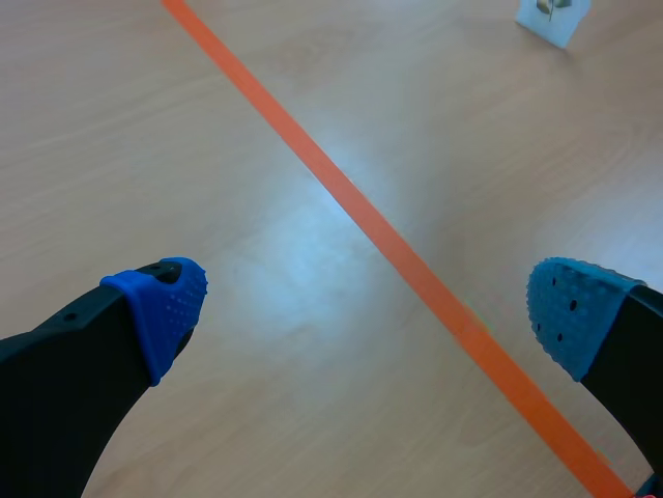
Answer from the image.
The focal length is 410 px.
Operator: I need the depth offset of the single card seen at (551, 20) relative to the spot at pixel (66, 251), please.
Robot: It's 10.8 centimetres farther away.
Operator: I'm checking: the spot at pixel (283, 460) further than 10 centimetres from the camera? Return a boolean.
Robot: true
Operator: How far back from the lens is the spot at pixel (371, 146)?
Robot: Depth: 31.6 centimetres.
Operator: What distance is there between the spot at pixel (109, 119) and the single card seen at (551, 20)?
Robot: That's roughly 39.4 centimetres.
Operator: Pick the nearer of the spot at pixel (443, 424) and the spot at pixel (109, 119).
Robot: That would be the spot at pixel (443, 424).
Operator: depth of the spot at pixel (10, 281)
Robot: It's about 25.1 centimetres away.
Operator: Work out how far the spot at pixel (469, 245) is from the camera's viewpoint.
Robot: Depth: 28.2 centimetres.
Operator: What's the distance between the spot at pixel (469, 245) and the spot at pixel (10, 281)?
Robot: About 29.8 centimetres, straight-line.
